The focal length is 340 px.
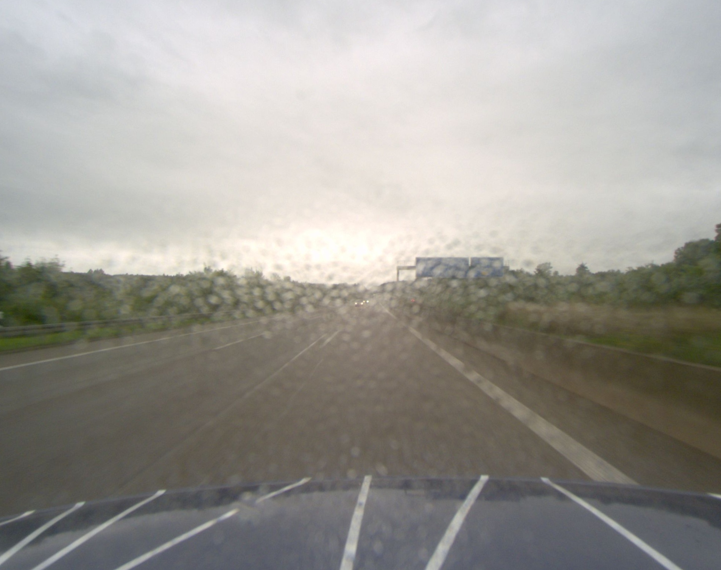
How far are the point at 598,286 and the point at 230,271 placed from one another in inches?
1971

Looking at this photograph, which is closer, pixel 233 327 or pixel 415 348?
pixel 415 348

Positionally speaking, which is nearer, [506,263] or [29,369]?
[29,369]

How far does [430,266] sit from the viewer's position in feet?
197

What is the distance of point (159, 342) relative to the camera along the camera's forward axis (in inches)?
587

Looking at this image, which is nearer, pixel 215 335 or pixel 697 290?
pixel 215 335

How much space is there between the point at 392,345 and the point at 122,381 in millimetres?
7617

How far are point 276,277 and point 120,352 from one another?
59507 mm

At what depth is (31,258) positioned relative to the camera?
2725 cm

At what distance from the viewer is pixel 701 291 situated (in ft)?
96.3

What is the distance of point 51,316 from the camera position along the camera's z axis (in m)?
18.5

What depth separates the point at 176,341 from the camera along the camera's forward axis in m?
15.1

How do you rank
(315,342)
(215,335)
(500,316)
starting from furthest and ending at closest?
(215,335), (315,342), (500,316)

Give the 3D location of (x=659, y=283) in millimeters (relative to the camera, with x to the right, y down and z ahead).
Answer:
(34944, -161, 39213)

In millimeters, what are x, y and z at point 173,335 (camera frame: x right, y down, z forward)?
(-9582, 2629, 17925)

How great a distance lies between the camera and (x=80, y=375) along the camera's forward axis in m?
8.36

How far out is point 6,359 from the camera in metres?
11.2

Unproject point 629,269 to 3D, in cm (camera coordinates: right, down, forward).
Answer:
(3375, -197, 4233)

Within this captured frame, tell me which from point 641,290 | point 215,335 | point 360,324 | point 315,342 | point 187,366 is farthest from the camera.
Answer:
point 641,290

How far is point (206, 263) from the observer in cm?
4122

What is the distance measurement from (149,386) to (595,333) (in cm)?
837

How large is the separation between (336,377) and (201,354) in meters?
6.18

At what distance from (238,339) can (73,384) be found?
7897mm
